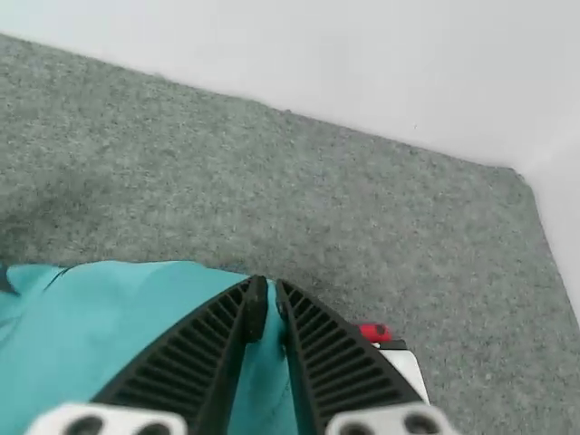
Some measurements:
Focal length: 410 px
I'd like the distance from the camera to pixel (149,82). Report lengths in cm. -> Roughly 42.4 cm.
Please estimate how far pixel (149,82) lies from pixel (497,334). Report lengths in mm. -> I'd say 441 mm.
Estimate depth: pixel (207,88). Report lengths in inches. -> Roughly 17.6 in from the viewpoint.
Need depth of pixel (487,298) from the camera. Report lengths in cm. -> Estimated at 43.8 cm.
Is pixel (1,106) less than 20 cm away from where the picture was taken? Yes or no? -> No.
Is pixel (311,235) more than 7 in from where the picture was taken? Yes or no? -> Yes.
